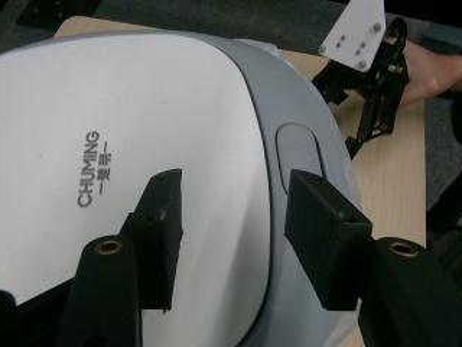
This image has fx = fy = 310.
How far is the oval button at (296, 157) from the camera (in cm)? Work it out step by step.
Physical span ≈ 1.9 cm
Opposite edges: (279, 160), (318, 154)
Apparent span = √((318 − 279)² + (160 − 154)²) = 39 px
Depth = focal length × physical span ÷ apparent span = 310 × 1.9 ÷ 39 = 15.1 cm
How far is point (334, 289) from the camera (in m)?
0.075
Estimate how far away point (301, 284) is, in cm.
12.1
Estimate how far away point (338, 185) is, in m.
0.141
